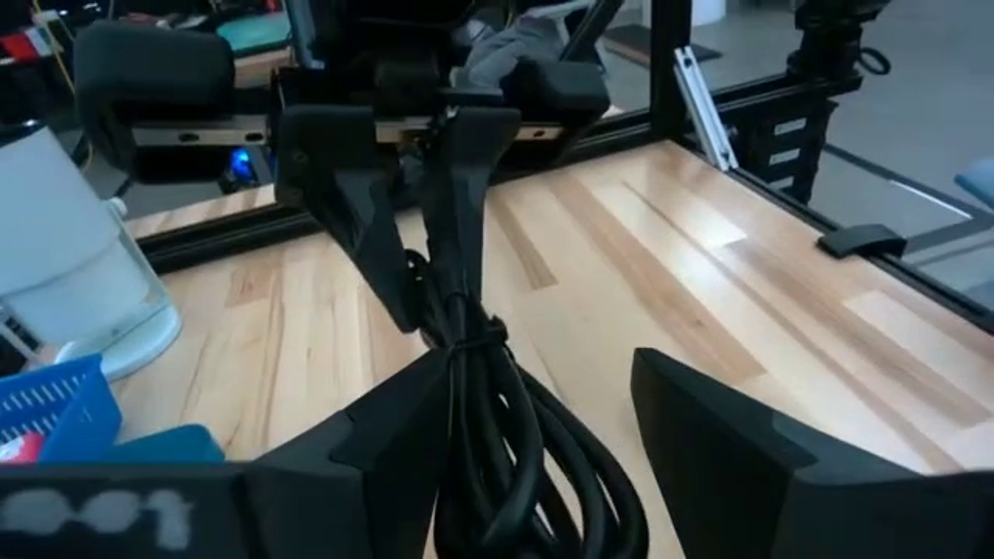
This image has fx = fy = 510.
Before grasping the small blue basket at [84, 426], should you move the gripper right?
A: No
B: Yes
A: No

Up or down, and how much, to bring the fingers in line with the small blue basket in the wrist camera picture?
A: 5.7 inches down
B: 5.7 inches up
A: 5.7 inches down

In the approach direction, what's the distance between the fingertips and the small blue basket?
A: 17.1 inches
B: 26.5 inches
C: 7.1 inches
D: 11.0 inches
C: 7.1 inches

